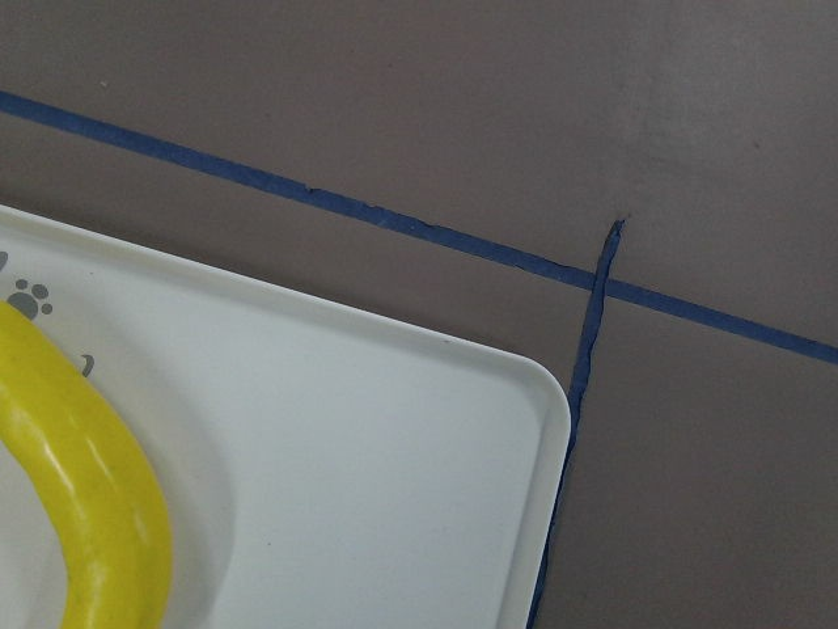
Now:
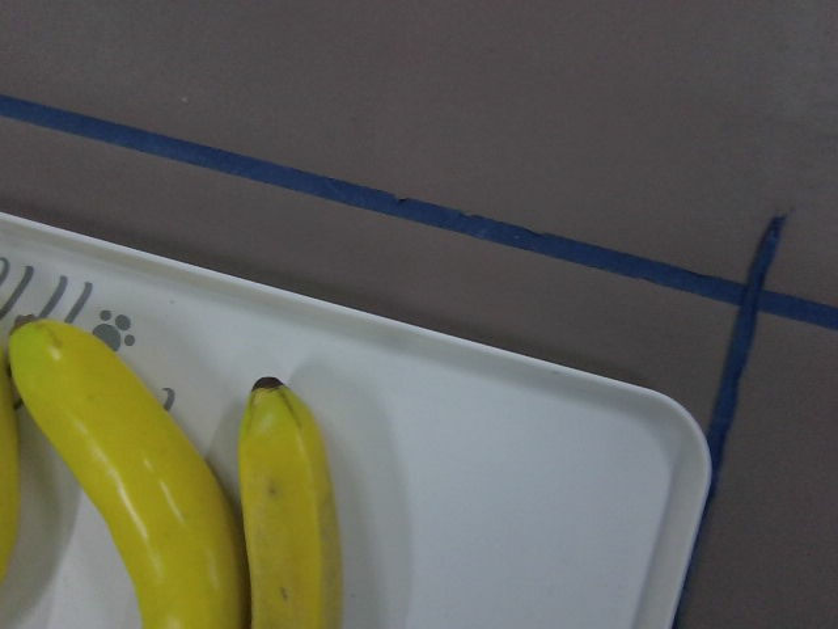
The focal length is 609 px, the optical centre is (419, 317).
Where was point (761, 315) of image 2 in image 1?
[607, 299]
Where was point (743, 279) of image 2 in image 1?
[593, 270]
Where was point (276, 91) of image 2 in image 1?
[198, 83]
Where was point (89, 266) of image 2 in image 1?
[6, 236]
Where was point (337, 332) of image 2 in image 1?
[253, 304]
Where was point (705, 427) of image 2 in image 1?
[566, 389]
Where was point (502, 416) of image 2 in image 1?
[400, 379]
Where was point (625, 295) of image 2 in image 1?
[501, 279]
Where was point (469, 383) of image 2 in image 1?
[372, 351]
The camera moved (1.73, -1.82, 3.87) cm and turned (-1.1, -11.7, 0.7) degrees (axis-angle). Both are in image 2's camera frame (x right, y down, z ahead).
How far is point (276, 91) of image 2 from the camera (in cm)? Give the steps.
In image 1: (198, 83)
Lens distortion: small
With the camera's turn undone = (198, 83) rotated by (1.1, 11.7, -0.7) degrees = (327, 84)
Shift in x = 327 - 276 = 51 px
Pixels from centre = 327 - 419 = -92 px
Depth = (focal length × move right - pixels from centre × move ahead) / shift = (609 × 1.73 - (-92) × 3.87) / 51 = (1053.57 - (-356.04)) / 51 = 1409.61 / 51 = 27.6 cm
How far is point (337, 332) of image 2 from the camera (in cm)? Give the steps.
In image 1: (253, 304)
Lens distortion: small
With the camera's turn undone = (253, 304) rotated by (1.1, 11.7, -0.7) degrees = (381, 294)
Shift in x = 381 - 337 = 44 px
Pixels from centre = 381 - 419 = -38 px
Depth = (focal length × move right - pixels from centre × move ahead) / shift = (609 × 1.73 - (-38) × 3.87) / 44 = (1053.57 - (-147.06)) / 44 = 1200.63 / 44 = 27.3 cm
